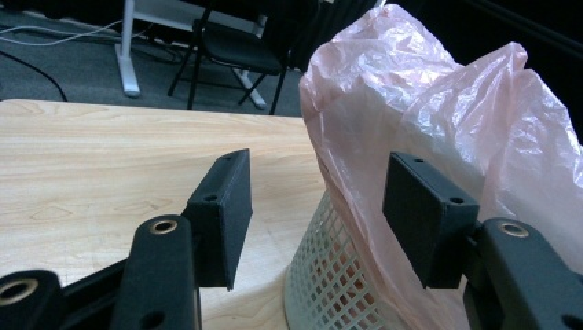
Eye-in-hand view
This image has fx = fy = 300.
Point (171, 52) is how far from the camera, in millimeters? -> 2007 millimeters
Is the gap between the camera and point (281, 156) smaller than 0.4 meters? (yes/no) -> no
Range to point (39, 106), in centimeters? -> 39.4 centimeters
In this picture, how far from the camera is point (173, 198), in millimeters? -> 370 millimeters
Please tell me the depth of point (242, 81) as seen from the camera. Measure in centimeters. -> 203.1 centimeters
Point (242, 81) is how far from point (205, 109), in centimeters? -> 46.8 centimeters
